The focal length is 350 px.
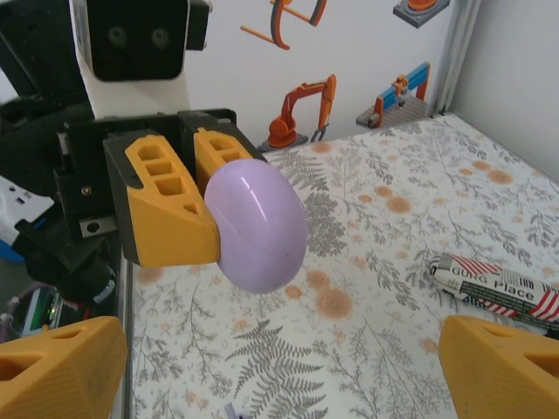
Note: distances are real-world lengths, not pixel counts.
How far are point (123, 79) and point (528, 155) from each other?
2.569 feet

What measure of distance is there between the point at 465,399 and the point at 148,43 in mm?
175

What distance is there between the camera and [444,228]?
52.9cm

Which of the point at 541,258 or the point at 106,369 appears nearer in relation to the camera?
the point at 106,369

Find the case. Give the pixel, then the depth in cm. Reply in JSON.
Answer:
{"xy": [258, 226], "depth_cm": 11.1}

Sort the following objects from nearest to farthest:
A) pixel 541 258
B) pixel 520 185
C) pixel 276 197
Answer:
pixel 276 197 → pixel 541 258 → pixel 520 185

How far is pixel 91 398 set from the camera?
3.10 inches

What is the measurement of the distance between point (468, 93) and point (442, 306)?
1.965 ft

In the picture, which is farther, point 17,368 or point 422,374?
point 422,374

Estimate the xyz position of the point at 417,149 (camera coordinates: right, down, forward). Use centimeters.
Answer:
(27.6, -11.9, 68.9)

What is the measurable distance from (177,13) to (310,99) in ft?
2.05

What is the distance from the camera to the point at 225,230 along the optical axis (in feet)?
0.40

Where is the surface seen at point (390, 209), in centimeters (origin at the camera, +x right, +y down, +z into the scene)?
(18.2, 0.2, 56.6)

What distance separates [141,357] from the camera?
16.06 inches

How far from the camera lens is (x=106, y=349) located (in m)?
0.09

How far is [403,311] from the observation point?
0.43 metres

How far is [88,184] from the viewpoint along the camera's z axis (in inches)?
6.74

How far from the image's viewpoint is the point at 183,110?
0.639ft
